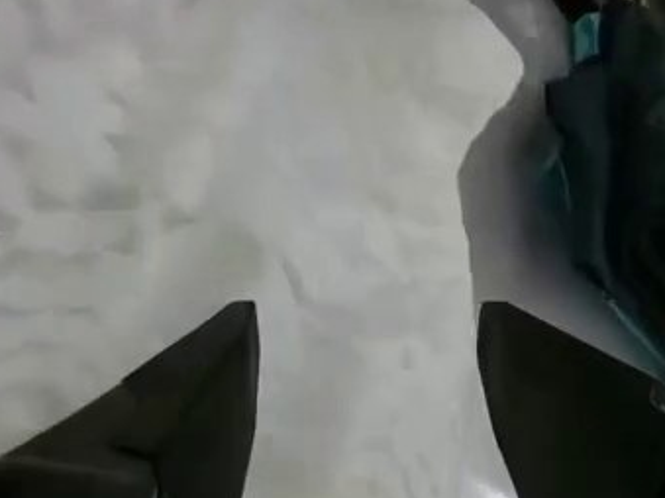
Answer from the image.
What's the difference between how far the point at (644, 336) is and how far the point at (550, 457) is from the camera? ~290 mm.
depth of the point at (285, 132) ~253 mm.
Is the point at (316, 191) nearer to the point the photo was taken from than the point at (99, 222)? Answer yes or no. No.
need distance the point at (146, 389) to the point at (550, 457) ~51 mm.
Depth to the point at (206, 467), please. ~72 mm.
